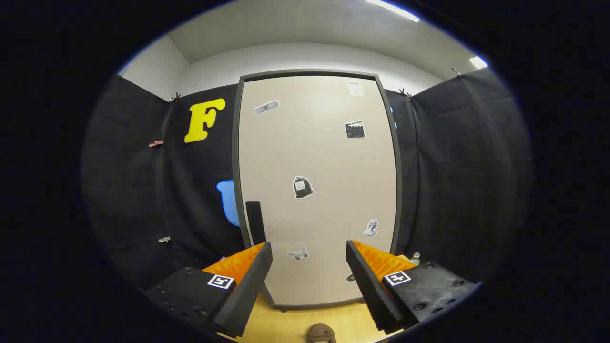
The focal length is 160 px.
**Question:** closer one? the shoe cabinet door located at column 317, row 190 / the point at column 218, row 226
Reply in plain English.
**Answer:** The shoe cabinet door located at column 317, row 190, I think.

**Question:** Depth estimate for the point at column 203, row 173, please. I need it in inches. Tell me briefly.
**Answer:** 27.7 inches from the camera.

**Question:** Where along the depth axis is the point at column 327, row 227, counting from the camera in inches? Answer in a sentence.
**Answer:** I'd say 13.4 inches.

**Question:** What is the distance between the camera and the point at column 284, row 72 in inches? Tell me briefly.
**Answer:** 12.6 inches.

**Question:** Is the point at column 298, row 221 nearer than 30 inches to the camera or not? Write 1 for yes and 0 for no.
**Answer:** 1

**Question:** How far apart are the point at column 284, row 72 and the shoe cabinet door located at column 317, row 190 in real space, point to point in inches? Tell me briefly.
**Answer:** Close to 14.3 inches.

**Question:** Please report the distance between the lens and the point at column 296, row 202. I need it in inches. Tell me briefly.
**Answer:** 13.2 inches, roughly.

